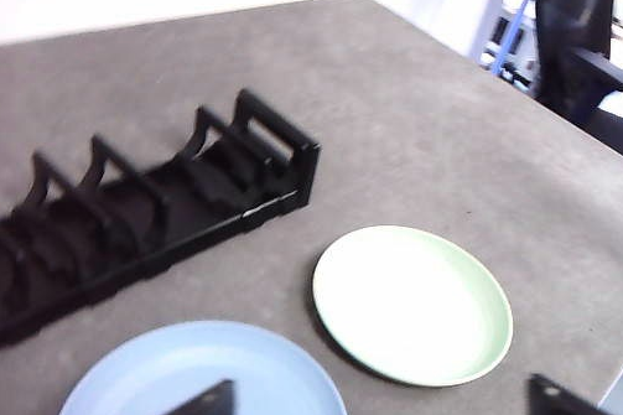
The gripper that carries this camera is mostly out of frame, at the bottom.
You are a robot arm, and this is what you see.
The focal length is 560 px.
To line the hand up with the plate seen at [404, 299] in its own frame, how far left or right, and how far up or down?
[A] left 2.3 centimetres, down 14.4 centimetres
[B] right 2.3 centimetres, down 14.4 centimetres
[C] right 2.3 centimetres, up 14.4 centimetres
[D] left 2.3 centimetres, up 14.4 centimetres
B
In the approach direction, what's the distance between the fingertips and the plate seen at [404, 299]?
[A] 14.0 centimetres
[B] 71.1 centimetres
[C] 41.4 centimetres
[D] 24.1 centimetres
C
